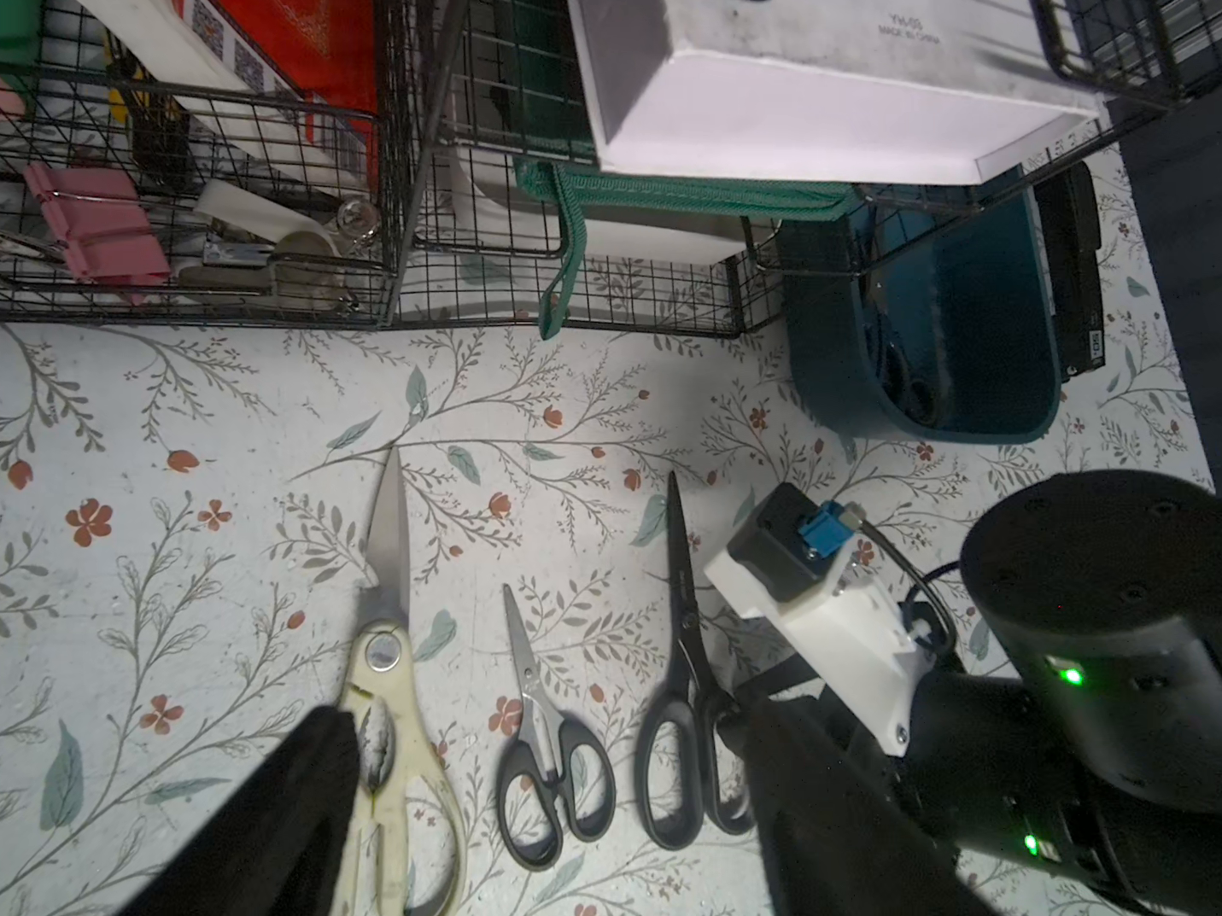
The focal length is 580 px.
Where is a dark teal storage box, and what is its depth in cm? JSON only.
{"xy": [964, 303], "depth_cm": 41.0}
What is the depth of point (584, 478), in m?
0.31
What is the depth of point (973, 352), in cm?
40.2
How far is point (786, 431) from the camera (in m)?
0.36
